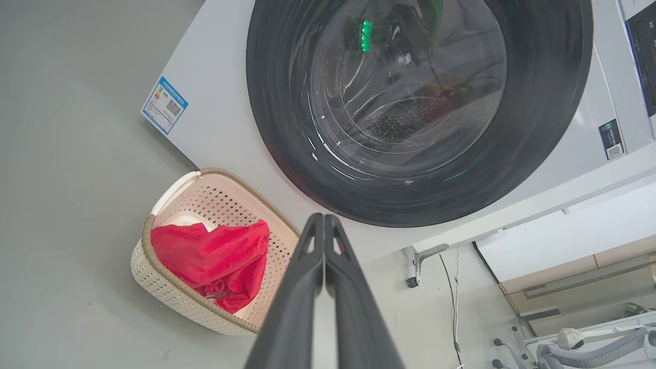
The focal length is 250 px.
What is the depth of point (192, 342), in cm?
40.4
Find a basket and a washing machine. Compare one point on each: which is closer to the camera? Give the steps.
Basket: pixel (208, 199), depth ≈ 47.4 cm
Washing machine: pixel (431, 118), depth ≈ 41.4 cm
Depths: 41.4 < 47.4
Answer: washing machine
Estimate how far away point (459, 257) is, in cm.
226.8
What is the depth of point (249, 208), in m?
0.496
